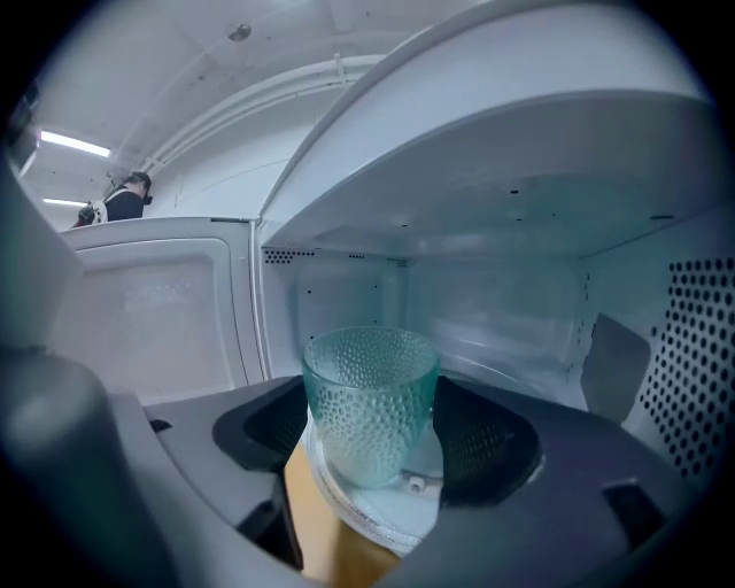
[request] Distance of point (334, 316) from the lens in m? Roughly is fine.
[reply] Roughly 0.25 m from the viewpoint.
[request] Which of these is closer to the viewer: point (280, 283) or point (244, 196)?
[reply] Point (280, 283) is the nearer one.
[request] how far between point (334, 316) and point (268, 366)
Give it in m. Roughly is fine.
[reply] ~0.11 m
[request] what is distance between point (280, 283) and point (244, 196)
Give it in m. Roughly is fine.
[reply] approx 2.15 m
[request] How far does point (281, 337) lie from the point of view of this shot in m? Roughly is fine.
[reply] It's about 0.18 m away.
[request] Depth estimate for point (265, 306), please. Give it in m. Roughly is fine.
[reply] About 0.17 m.
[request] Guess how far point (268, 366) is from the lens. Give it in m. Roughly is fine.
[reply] Roughly 0.18 m.
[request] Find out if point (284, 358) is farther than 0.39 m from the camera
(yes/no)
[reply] No.
